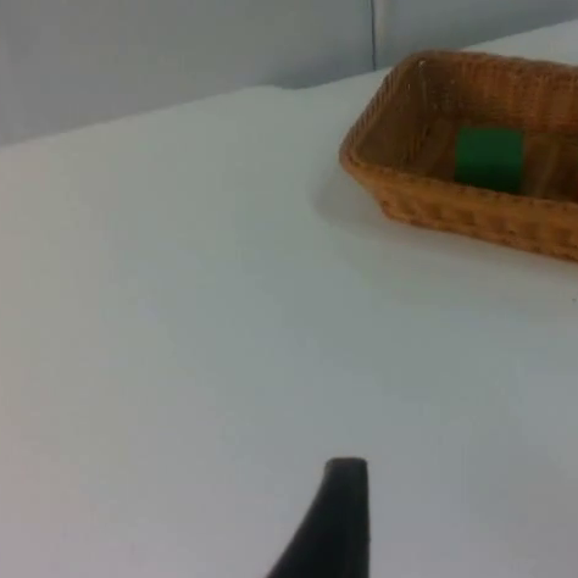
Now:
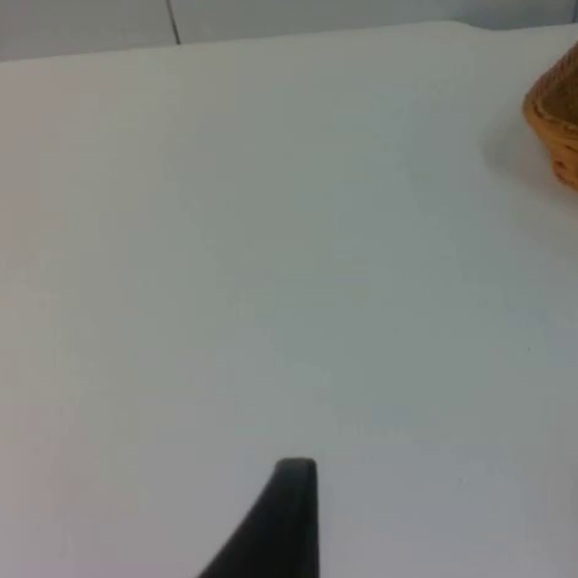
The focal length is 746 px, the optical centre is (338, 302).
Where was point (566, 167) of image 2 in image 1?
[391, 205]
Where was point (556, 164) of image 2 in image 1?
[382, 203]
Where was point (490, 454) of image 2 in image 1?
[374, 491]
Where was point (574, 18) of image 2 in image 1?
[374, 65]
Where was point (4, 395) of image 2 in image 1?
out of view
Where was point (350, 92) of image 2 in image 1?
[177, 168]
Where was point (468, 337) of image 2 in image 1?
[333, 382]
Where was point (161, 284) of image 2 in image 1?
[15, 397]
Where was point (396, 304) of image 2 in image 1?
[260, 365]
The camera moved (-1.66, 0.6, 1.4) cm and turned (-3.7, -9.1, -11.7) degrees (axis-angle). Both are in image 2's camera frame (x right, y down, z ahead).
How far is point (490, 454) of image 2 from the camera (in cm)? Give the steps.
Match in image 1: (374, 491)
Lens distortion: small
Without the rotation = (374, 491) rotated by (3.7, 9.1, 11.7) degrees = (458, 459)
Disparity in x = 458 - 490 = -32 px
Pixels from centre = 458 - 338 = 120 px
Depth = (focal length · move right - pixels from centre · move ahead) / disparity = (746 · (-1.66) - 120 · 1.4) / (-32) = (-1238.36 - 168) / (-32) = -1406.36 / (-32) = 43.9 cm
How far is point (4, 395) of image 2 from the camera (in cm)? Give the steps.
Match in image 1: out of view, so can't triangulate
Estimated depth ≈ 47.6 cm
